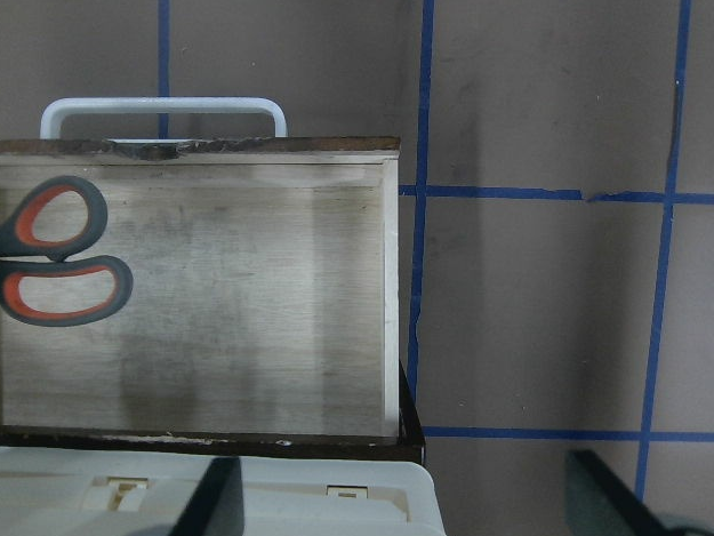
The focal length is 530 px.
The surface at (56, 55) from the surface at (528, 401), distance, in centimeters? Number only.
Answer: 56.6
From where this photo was taken, how far away is the surface at (352, 332), in centimeters? Number only.
Answer: 40.3
What's the range from the camera to the surface at (130, 401), in centimeters? Number only.
Answer: 40.8
Please determine how far apart the surface at (352, 332) and the surface at (296, 73) are. Use centimeters. Number only.
Answer: 25.6
Determine the distance from the surface at (130, 401) to the surface at (487, 338). Use centimeters. Number only.
Answer: 32.7
The surface at (487, 338) is it farther from camera than the surface at (70, 508)? Write 1 for yes and 0 for no.
Answer: 1
What's the range from the camera to the surface at (528, 401), in centimeters? Number only.
Answer: 53.3
The surface at (296, 73) is how far from the camera, in centimeters? Number only.
Answer: 49.7
